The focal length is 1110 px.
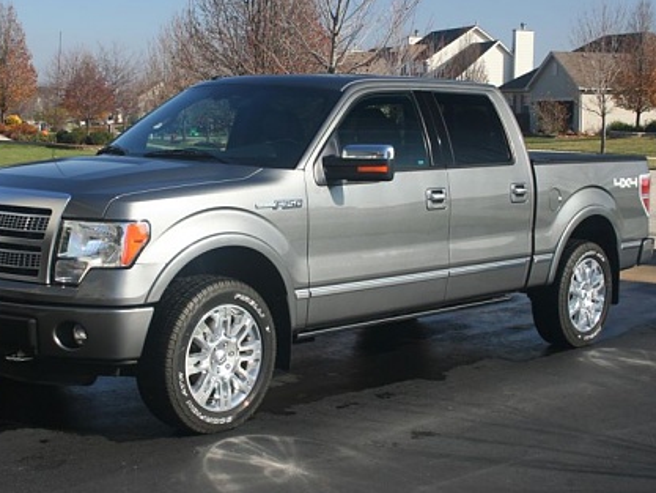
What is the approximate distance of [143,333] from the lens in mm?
5802

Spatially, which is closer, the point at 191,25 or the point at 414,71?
the point at 191,25

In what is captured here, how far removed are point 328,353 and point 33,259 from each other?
3.27m

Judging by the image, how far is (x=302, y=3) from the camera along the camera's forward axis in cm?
1965

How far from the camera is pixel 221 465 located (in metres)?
5.63

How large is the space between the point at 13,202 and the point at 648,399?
4219 millimetres

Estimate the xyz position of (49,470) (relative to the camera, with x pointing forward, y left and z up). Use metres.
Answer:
(5.47, 1.37, -1.10)

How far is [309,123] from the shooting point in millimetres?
6927

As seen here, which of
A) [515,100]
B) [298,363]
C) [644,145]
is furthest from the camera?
[515,100]

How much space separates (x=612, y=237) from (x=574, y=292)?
0.72m

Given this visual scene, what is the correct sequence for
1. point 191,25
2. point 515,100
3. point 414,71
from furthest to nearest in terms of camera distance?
point 515,100 > point 414,71 > point 191,25

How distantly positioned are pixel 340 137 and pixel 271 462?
221 centimetres

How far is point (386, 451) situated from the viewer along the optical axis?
5.98m

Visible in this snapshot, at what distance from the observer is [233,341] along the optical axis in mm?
6232

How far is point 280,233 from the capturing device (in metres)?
6.41

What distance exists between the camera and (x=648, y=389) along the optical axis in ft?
24.8

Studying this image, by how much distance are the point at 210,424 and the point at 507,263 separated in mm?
2892

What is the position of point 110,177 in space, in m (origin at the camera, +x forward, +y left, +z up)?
(6.10, 1.20, 0.38)

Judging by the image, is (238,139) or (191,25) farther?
(191,25)

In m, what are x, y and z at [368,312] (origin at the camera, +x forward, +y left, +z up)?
(7.05, -0.26, -0.42)

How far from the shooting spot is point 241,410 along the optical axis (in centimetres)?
625

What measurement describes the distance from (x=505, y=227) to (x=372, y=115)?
1.43 meters

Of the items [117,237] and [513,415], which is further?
[513,415]
